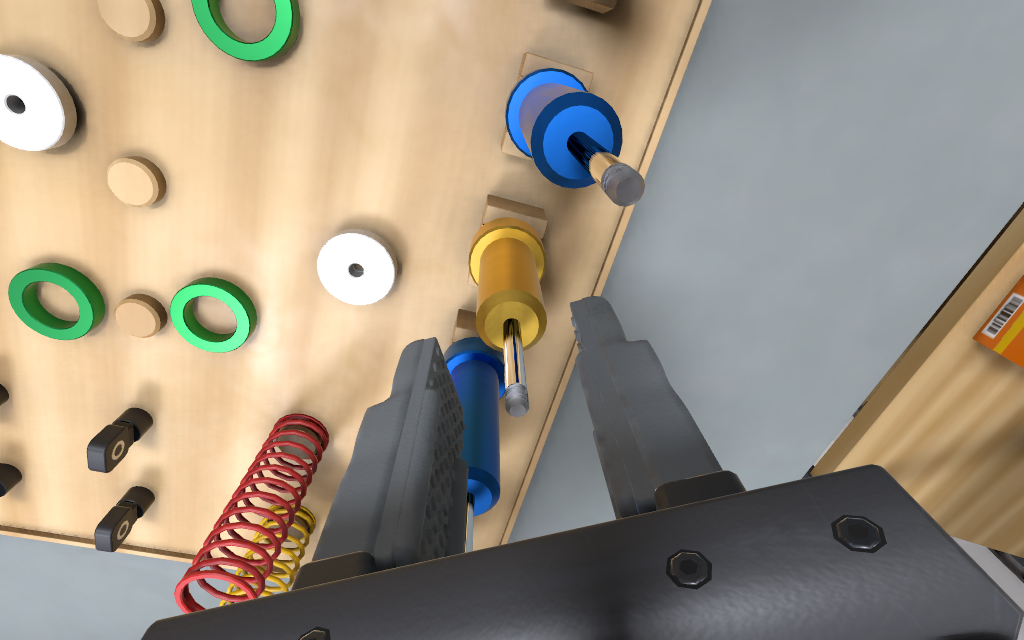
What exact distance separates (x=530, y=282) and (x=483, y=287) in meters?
0.017

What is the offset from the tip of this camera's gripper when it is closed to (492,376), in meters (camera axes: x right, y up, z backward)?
(-0.010, -0.015, -0.090)

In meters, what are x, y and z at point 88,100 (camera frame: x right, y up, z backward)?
(-0.183, 0.095, -0.227)

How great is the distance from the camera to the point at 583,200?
25.2 centimetres

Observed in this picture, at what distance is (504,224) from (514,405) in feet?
0.364

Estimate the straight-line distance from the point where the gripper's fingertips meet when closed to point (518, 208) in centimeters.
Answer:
10.7

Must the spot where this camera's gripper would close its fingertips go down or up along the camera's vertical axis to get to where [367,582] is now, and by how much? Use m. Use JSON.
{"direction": "down", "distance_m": 0.021}

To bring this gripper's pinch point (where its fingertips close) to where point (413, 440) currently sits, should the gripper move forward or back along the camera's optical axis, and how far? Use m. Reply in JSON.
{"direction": "back", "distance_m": 0.046}

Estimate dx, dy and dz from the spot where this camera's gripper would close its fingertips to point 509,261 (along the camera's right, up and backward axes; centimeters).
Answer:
(-0.2, 3.3, -4.2)

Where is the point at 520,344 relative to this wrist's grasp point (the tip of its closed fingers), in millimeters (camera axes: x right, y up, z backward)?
(2, 4, -5)

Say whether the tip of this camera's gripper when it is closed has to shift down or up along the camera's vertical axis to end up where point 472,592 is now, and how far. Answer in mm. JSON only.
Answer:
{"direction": "down", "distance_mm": 20}

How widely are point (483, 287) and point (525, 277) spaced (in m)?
0.015

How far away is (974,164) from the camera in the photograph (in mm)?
259

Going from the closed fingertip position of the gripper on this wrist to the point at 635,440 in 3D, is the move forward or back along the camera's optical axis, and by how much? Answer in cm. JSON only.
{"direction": "back", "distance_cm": 6.3}

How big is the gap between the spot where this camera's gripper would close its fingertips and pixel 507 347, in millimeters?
5

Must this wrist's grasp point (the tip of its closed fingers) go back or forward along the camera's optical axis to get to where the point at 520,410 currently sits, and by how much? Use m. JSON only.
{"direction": "back", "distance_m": 0.022}

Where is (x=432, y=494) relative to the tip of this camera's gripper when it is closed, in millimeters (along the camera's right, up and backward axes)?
(-17, -25, 44)

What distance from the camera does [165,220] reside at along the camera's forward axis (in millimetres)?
250

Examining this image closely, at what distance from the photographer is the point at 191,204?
0.812ft

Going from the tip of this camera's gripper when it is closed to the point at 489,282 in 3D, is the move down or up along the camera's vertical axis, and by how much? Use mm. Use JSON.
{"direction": "up", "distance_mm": 25}
